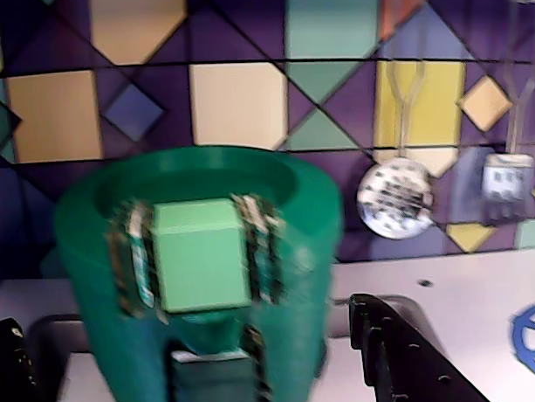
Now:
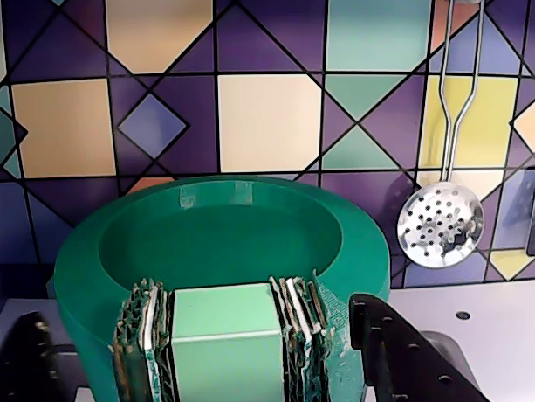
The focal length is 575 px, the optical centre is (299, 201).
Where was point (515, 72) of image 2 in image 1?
[458, 56]
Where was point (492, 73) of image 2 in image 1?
[437, 58]
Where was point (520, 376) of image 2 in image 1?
[474, 329]
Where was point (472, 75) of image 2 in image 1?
[419, 60]
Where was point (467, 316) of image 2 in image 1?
[428, 284]
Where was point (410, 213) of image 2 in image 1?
[369, 188]
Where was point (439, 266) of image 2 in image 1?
[399, 237]
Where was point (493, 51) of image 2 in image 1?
[437, 38]
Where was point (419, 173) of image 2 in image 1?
[376, 151]
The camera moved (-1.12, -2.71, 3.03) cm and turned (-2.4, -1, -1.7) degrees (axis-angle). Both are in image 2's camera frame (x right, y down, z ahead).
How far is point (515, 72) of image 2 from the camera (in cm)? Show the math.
In image 1: (458, 56)
Lens distortion: too large to triangulate
Depth ~ 28.9 cm
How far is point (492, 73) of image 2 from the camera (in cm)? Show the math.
In image 1: (437, 58)
Lens distortion: small
Corrected for the turn = (437, 58) rotated by (2.4, 1, 1.7) degrees = (454, 36)
Disparity in x = 454 - 492 = -38 px
Pixels from centre = 454 - 299 = 155 px
Depth = (focal length * move right - pixels from centre * move ahead) / disparity = (575 * (-1.12) - 155 * 3.03) / (-38) = (-644 - 469.65) / (-38) = -1113.65 / (-38) = 29.3 cm
